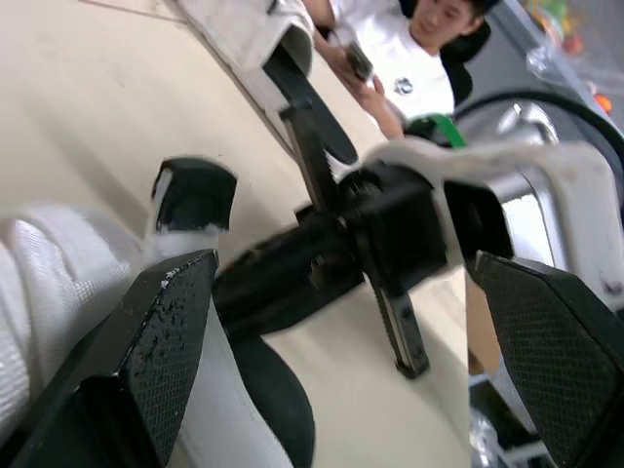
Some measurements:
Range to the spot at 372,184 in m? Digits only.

0.152

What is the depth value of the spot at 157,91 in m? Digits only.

0.235

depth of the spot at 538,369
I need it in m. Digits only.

0.076

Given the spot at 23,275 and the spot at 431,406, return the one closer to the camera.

spot at 23,275

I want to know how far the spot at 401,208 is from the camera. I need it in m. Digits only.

0.136

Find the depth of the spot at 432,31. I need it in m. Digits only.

0.978

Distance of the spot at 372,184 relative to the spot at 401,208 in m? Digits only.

0.021

